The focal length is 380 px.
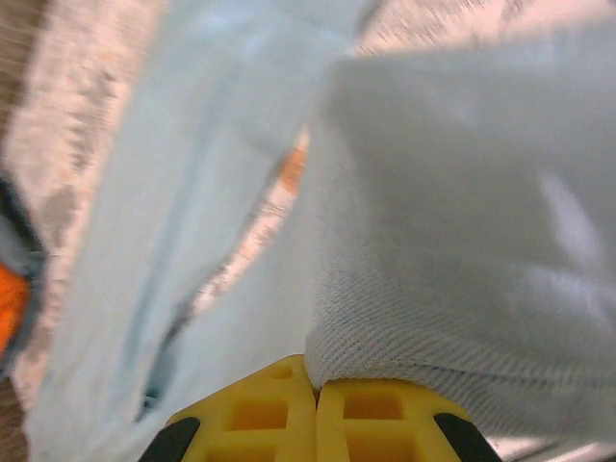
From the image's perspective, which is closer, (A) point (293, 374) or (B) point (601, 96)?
(A) point (293, 374)

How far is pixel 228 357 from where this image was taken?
0.388 m

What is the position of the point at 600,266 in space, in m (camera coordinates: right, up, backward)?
(0.163, -0.020, -0.209)

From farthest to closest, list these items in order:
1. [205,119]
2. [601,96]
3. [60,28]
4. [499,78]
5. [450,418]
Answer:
[60,28] > [205,119] > [499,78] > [601,96] > [450,418]

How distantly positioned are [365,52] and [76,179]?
1.460 feet

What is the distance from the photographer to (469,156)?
0.237 m

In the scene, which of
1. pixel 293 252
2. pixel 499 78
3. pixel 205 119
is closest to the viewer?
pixel 499 78

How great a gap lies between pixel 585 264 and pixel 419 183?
0.104 metres

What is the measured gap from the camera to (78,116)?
0.503 meters

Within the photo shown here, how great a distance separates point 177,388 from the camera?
0.428 meters

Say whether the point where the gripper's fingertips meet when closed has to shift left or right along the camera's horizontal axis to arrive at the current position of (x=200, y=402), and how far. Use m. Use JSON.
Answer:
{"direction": "left", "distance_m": 0.022}

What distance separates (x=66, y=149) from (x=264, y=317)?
39.9 cm

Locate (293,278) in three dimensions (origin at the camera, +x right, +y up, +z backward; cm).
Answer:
(-1.6, -4.2, -33.3)

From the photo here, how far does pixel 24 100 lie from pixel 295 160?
53.1cm

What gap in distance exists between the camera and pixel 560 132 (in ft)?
0.710

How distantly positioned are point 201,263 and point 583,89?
1.141 ft

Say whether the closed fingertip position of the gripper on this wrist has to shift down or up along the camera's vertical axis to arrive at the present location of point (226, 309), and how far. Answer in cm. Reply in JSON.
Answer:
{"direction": "down", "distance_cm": 4.5}

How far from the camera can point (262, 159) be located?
0.340 meters

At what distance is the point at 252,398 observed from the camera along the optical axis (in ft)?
0.234

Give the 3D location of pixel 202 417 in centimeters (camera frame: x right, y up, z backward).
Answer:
(-1.8, -3.2, -6.4)

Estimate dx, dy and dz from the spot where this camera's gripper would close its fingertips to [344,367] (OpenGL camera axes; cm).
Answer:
(0.6, 0.7, 1.5)

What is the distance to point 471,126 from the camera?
0.783 feet

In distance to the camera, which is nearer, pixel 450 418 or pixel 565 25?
pixel 450 418

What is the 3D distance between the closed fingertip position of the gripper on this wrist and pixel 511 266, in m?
0.172

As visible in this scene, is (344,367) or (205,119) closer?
(344,367)

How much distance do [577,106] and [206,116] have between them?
0.306 meters

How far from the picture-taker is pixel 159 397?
0.463 meters
